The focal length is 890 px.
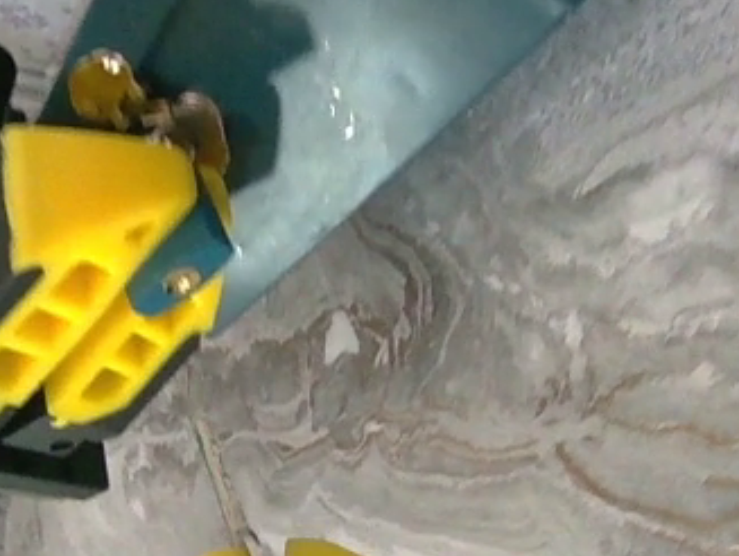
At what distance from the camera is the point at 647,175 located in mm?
201

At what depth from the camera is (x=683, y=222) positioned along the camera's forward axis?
0.19 m

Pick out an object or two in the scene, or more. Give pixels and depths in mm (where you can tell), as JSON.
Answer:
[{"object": "thin silvery key", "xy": [220, 484]}, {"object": "tiny blue padlock", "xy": [206, 263], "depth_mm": 175}]

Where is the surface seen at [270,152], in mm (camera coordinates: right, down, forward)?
(-22, -27, 190)

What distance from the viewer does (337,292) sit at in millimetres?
306

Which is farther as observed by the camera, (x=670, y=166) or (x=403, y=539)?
(x=403, y=539)

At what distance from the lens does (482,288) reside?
0.24m

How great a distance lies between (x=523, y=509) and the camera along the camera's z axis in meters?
0.22

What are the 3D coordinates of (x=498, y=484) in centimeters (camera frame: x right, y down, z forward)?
(3.1, 5.1, 22.6)

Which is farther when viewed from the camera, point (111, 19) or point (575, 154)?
point (575, 154)

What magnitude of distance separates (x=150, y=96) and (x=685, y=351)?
12.3cm

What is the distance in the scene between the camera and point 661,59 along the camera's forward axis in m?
0.20

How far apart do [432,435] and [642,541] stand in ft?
0.24

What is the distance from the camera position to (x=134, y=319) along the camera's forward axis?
18.4cm

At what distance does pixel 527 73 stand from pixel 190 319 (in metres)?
0.11

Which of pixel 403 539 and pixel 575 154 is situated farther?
pixel 403 539

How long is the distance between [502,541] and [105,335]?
0.361 ft

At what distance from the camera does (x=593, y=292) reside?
0.688 ft
